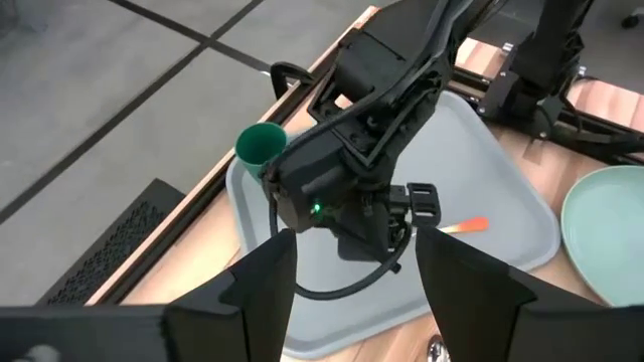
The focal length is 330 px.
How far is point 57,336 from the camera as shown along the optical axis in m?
0.036

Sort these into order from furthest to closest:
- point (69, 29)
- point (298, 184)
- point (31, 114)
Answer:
point (69, 29), point (31, 114), point (298, 184)

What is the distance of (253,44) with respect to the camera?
1.690 metres

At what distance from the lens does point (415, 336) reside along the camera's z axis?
431 millimetres

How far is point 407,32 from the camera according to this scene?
0.728 feet

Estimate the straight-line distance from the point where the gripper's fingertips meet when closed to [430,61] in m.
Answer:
0.157

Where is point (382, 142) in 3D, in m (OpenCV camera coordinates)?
(0.042, -0.031, 0.236)

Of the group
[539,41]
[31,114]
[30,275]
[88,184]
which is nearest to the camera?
[539,41]

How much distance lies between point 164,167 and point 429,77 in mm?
1350

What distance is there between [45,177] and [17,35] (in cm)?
111.4

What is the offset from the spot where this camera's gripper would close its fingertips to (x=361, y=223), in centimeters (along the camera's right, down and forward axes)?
(2.3, 1.6, 18.5)

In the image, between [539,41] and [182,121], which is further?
[182,121]

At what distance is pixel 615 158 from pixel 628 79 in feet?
4.612

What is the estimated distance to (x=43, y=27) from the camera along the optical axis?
6.129 ft

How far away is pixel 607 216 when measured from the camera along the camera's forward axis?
1.580 ft

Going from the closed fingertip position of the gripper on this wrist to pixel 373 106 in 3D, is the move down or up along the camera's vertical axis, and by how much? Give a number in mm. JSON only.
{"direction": "up", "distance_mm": 74}

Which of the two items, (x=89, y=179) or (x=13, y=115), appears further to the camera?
(x=13, y=115)

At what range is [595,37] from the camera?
1624 millimetres

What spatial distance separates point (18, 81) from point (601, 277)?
2397mm

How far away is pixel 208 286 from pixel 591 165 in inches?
26.03

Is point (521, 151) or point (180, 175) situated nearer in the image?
point (521, 151)

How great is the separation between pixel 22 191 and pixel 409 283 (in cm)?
163.8

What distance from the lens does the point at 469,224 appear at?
0.498m

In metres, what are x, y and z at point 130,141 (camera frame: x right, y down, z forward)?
(-0.860, -0.191, 1.431)

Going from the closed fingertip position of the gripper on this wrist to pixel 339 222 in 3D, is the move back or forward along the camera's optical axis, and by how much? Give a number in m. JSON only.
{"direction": "forward", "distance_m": 0.188}

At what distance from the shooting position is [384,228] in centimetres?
29.6

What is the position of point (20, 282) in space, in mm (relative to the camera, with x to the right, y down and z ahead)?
(-1094, 351, 1161)
